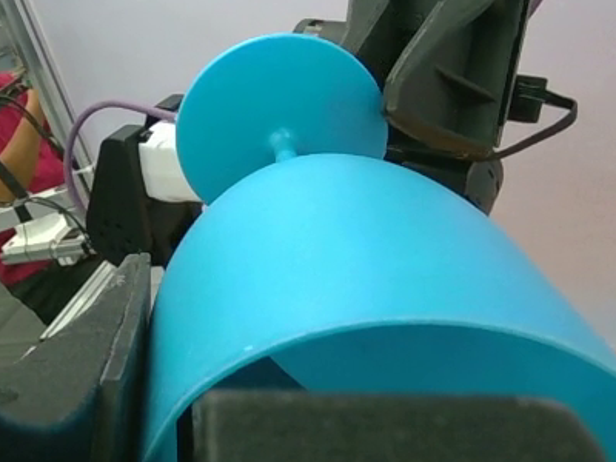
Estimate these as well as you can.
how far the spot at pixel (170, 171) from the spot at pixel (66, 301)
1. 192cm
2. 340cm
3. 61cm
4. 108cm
4.

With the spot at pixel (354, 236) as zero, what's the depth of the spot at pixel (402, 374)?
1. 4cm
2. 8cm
1.

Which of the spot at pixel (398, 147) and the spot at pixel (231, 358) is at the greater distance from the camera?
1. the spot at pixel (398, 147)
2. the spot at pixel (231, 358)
1.

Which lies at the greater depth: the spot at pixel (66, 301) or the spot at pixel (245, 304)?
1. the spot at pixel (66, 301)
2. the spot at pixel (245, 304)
1.

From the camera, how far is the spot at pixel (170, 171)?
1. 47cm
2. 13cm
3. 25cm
1.

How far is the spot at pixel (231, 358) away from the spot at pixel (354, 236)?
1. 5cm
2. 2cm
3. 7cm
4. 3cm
4.

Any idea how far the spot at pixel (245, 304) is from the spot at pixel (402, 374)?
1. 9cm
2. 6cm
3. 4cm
2.

